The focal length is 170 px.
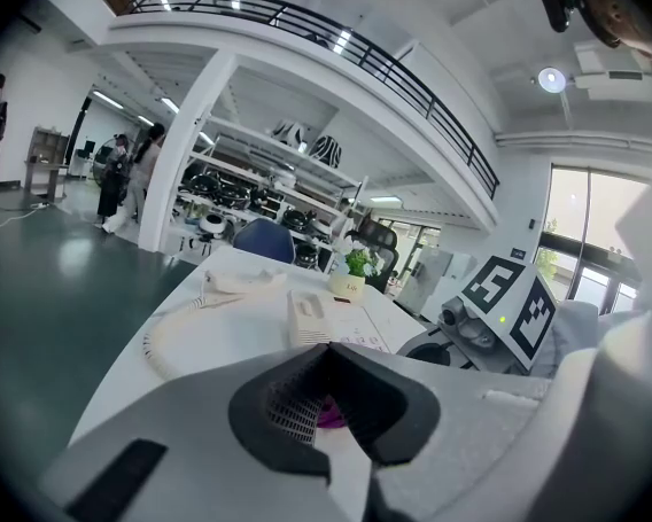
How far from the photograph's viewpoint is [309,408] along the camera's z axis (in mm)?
76

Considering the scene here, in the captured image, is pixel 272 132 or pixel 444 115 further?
pixel 444 115

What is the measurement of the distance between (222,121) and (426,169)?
2.607 metres

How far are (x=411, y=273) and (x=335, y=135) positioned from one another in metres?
3.486

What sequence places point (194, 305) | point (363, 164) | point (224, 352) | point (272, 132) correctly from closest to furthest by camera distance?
1. point (224, 352)
2. point (194, 305)
3. point (272, 132)
4. point (363, 164)

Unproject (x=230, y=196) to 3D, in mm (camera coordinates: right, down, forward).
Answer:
(-957, -637, 1541)

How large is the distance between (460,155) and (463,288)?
11.872 feet

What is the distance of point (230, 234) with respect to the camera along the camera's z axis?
1901mm

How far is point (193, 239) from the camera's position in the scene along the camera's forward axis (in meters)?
1.580

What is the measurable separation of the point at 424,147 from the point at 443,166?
455mm

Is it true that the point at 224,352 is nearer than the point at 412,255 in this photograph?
Yes

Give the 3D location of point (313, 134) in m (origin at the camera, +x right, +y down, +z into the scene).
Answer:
(-0.237, -2.424, 2.870)

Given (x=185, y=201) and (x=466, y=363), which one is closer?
(x=466, y=363)

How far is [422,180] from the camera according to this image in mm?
2631

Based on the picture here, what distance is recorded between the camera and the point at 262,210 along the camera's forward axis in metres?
5.697

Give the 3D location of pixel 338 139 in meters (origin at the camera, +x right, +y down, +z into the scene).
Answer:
(0.204, -2.103, 2.609)

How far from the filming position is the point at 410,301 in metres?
3.850

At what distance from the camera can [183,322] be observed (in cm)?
19.8

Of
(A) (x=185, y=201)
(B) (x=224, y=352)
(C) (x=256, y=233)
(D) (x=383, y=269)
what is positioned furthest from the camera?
(A) (x=185, y=201)

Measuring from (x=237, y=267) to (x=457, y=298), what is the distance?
48.5 cm

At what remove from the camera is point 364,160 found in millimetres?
3058

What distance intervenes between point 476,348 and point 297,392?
0.486 feet

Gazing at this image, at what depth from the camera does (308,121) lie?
246.3 cm
